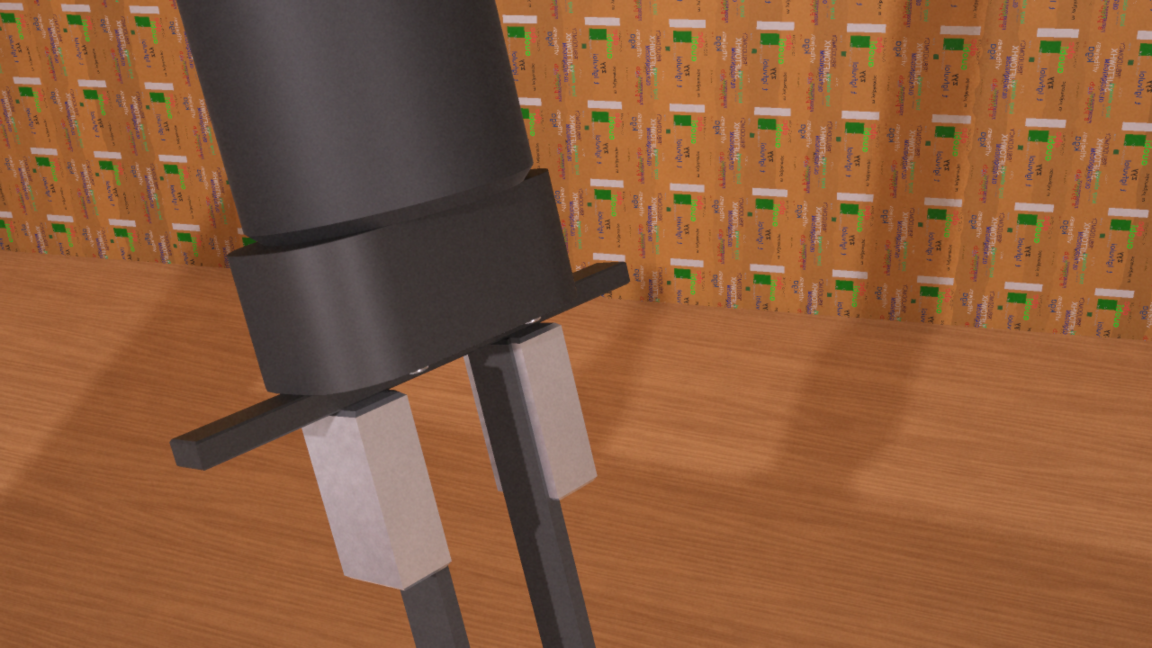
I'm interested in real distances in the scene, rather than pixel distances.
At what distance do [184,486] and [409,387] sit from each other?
46.1cm

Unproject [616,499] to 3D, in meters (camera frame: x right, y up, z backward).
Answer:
(0.065, -0.284, -2.057)

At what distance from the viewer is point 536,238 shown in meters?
0.28

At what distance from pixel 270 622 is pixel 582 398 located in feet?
2.46

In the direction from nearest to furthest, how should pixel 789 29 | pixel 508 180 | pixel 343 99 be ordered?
pixel 343 99, pixel 508 180, pixel 789 29

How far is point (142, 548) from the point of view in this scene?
198.9cm

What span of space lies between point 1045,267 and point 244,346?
158.8cm

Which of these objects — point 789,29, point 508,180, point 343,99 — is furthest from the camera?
point 789,29

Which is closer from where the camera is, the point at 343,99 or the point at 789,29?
the point at 343,99

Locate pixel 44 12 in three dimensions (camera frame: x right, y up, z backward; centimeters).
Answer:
(-114.7, 67.3, -274.9)

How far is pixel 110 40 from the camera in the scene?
8.990ft

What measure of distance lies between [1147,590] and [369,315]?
181.5cm

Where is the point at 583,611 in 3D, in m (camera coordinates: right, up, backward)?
(0.002, -0.071, -0.314)

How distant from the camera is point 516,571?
1.90 metres

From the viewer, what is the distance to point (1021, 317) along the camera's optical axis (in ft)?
8.22

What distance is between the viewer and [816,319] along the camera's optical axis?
2.60 metres

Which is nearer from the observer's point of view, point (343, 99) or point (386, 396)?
point (343, 99)

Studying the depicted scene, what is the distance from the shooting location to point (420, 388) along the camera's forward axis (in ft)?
7.89

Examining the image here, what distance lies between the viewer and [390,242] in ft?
0.84

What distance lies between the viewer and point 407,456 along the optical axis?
0.27m

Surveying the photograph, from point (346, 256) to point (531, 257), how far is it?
0.156 ft

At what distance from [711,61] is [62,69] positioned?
1.44 m

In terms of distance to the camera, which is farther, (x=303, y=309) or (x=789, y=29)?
(x=789, y=29)
